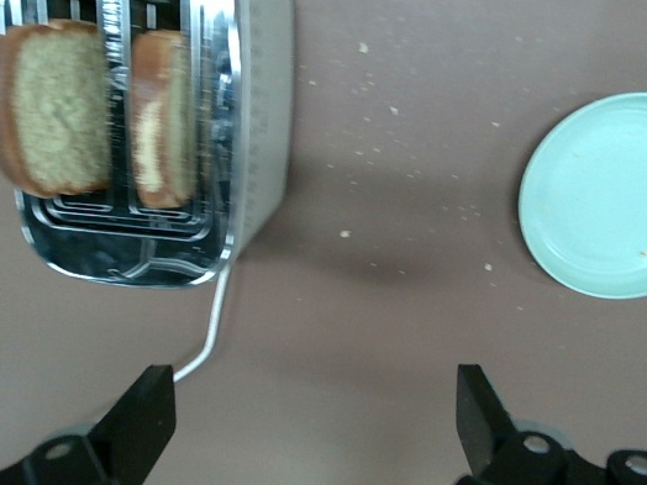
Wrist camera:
- left or right: which way does the bread slice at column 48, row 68 go to reach the mint-green plate at column 630, row 191?
- right
- Which vertical direction in the image takes the gripper away from the mint-green plate at column 630, row 191, down or up?
- down
- Look at the mint-green plate at column 630, row 191. Is the bread slice farther from the camera than that, or closer?
- closer
- On screen, must the bread slice move down or up to reach the mint-green plate at column 630, row 191?
- down
